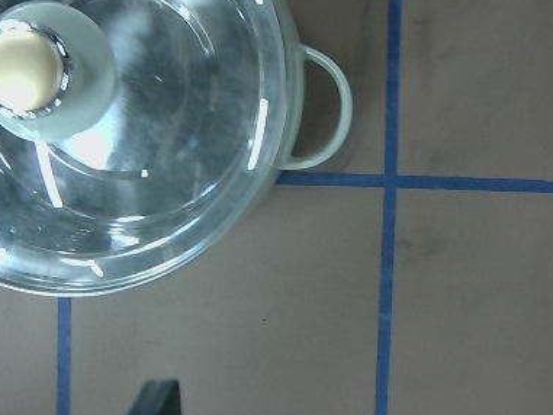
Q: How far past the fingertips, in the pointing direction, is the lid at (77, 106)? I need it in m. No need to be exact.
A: Approx. 0.18 m
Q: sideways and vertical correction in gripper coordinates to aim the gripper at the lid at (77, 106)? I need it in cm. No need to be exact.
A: Left by 14 cm / up by 6 cm
